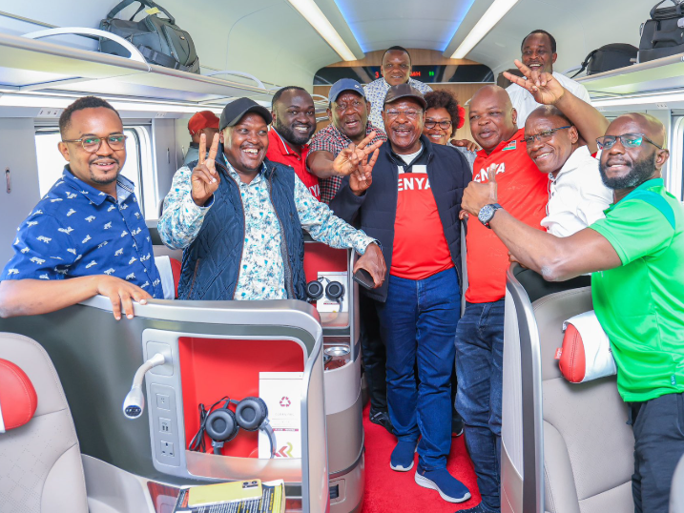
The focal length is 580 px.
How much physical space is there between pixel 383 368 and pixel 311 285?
117 centimetres

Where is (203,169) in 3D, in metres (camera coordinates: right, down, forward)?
(-0.58, -0.37, 2.46)

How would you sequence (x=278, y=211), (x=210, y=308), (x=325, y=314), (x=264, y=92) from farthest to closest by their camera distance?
1. (x=264, y=92)
2. (x=325, y=314)
3. (x=278, y=211)
4. (x=210, y=308)

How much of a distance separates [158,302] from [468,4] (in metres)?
7.39

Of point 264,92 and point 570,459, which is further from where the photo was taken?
point 264,92

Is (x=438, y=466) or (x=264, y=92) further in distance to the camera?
(x=264, y=92)

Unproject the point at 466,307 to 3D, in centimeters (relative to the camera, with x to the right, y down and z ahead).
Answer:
(68, 28, 313)

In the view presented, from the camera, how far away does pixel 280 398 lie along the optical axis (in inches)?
74.6

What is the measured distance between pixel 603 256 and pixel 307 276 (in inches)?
77.7

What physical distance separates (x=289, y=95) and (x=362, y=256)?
4.68ft

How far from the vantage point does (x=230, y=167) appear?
2789 millimetres

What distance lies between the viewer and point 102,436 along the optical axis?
1.88 m

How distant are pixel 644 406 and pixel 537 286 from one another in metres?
0.60

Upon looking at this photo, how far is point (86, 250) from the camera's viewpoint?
2.18 m

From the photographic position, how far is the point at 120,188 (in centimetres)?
247

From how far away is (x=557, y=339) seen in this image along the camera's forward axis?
2.13 metres

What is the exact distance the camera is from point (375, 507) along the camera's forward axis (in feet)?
10.8

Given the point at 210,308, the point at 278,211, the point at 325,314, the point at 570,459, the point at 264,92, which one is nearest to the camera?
the point at 210,308

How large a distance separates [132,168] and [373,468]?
4.06 m

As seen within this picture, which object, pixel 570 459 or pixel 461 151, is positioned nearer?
pixel 570 459

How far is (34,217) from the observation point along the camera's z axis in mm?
2080

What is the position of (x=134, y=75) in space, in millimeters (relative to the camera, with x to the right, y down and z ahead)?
(-1112, -973, 3167)

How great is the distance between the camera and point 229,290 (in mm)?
2622
